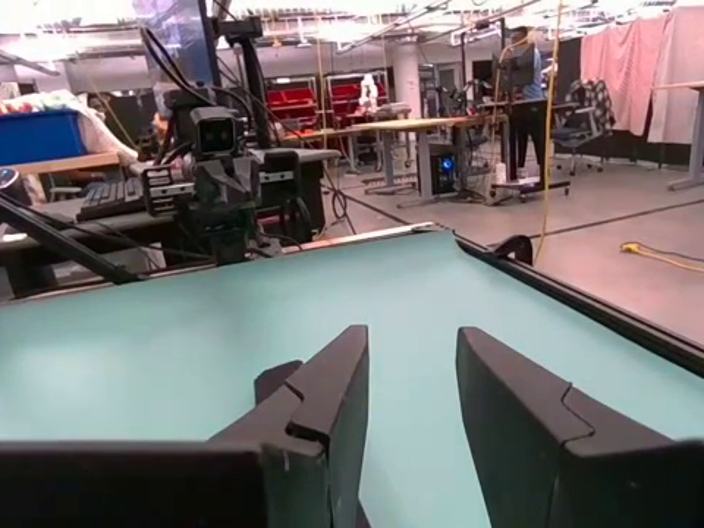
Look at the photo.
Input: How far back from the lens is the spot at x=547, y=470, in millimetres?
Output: ~60 millimetres
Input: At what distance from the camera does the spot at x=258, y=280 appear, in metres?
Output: ~0.745 metres
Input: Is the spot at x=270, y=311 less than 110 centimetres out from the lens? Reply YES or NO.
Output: YES
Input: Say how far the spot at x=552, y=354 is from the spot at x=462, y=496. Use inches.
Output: ~8.4 inches
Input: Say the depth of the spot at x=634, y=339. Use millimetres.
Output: ~483 millimetres
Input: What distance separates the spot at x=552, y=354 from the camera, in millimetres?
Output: ~479 millimetres
